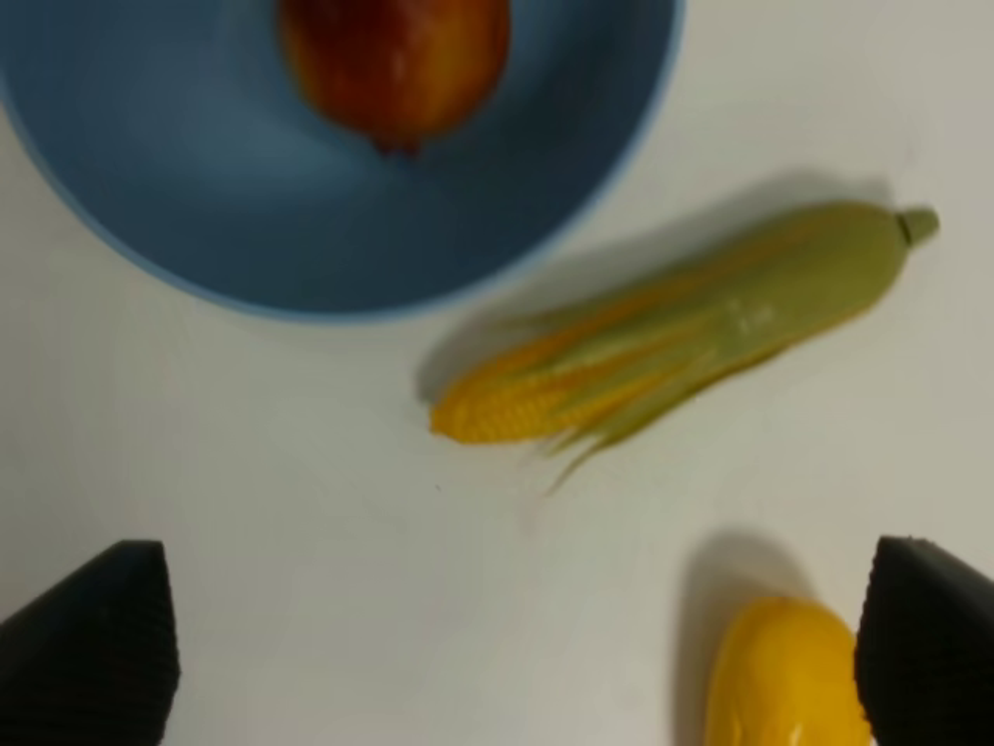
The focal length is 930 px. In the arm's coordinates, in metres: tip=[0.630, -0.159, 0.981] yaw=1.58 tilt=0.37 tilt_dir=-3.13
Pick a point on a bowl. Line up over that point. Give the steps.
Bowl: at (160, 112)
Going straight down, the gripper lands at: (503, 448)
Error right in the image ≈ -0.120 m
Error up in the image ≈ 0.119 m
Image right, in the arm's axes = (cos(yaw), sin(yaw)) = (cos(1.58), sin(1.58)) = (-0.009, 1.000)
Image up, in the arm's axes = (-sin(yaw), cos(yaw)) = (-1.000, -0.009)
Move = error right · image right + error up · image up = -0.120 · (-0.009, 1.000) + 0.119 · (-1.000, -0.009) = (-0.118, -0.121) m
Target = tip + move = (0.630, -0.159) + (-0.118, -0.121) = (0.512, -0.280) m
Length of the move = √((-0.118)² + (-0.121)²) = 0.169 m
Lined up before the move (within 0.02 m)? 0.169 ≥ 0.02, so no
